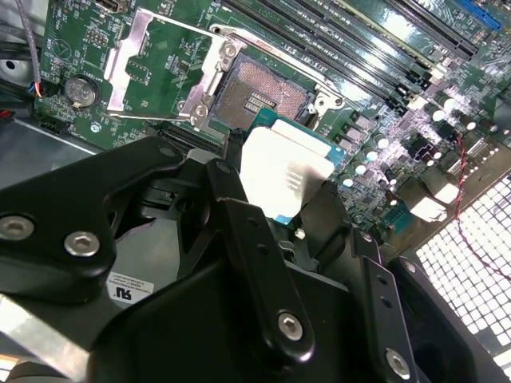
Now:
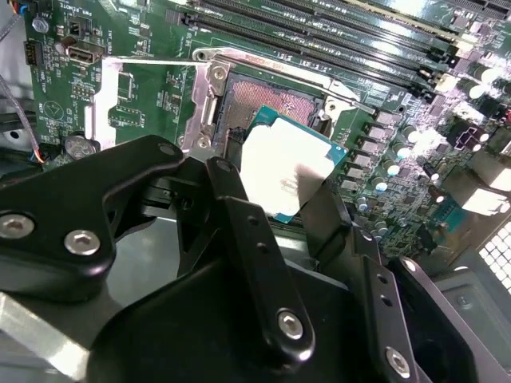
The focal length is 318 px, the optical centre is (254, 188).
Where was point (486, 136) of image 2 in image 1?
[439, 154]
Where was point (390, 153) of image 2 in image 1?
[360, 155]
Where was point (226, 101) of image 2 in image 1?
[230, 77]
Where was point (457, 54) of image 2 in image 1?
[429, 80]
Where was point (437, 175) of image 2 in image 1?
[395, 181]
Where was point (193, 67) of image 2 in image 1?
[208, 39]
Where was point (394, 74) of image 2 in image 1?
[377, 86]
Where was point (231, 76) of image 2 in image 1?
[241, 55]
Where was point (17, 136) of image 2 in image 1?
[13, 66]
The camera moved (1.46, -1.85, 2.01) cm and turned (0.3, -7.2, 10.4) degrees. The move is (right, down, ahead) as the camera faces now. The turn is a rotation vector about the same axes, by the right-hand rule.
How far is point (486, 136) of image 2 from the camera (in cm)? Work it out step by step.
Same point in image 1: (439, 154)
Lens distortion: small
Corrected for the turn = (439, 154) rotated by (-0.3, 7.2, -10.4) degrees = (486, 113)
Parallax in y = 113 - 136 = -23 px
Pixels from centre = 113 - 188 = -75 px
Depth = (focal length × move down - pixels from centre × move ahead) / parallax = (318 × (-1.85) - (-75) × 2.01) / (-23) = (-588.3 - (-150.75)) / (-23) = -437.55 / (-23) = 19.0 cm
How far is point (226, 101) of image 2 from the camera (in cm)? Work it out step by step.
Same point in image 1: (230, 77)
Lens distortion: small
Corrected for the turn = (230, 77) rotated by (-0.3, 7.2, -10.4) degrees = (250, 82)
Parallax in x = 250 - 226 = 24 px
Pixels from centre = 250 - 254 = -4 px
Depth = (focal length × move right - pixels from centre × move ahead) / parallax = (318 × 1.46 - (-4) × 2.01) / 24 = (464.28 - (-8.04)) / 24 = 472.32 / 24 = 19.7 cm
